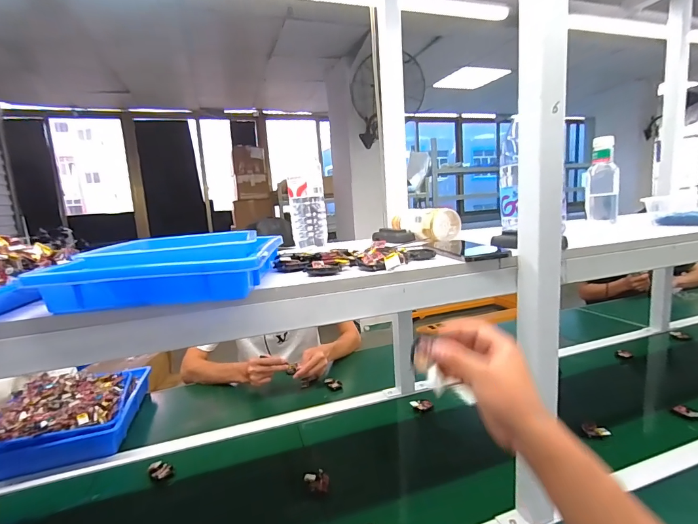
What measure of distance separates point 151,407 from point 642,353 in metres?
1.492

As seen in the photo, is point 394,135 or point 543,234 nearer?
point 543,234

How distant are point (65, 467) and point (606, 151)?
4.550 ft

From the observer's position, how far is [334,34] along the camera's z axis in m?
2.444

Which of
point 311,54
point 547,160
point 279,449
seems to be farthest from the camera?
point 311,54

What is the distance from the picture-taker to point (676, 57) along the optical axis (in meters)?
1.060

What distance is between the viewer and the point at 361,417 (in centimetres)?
95.2

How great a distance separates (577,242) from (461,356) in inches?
26.89

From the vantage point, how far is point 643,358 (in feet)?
3.908

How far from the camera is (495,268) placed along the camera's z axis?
522mm

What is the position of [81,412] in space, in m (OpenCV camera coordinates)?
(-0.566, 0.318, 0.785)

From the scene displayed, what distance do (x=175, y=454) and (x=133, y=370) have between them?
39.5 cm

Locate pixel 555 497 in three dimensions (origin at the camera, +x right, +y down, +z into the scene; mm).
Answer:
(177, 202, 318)

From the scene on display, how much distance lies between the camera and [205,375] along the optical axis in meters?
1.071

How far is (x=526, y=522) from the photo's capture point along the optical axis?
554 millimetres

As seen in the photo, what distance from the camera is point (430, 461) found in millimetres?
1011

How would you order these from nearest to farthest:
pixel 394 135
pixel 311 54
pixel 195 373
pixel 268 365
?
pixel 394 135 → pixel 268 365 → pixel 195 373 → pixel 311 54

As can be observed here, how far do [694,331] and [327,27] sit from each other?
9.417 feet

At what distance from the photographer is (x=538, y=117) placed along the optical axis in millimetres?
469

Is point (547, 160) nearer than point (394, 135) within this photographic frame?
Yes

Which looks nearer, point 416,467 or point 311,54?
point 416,467

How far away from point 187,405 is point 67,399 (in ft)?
0.914

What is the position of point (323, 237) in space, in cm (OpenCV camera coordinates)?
(-5.0, -4.9, 73.8)
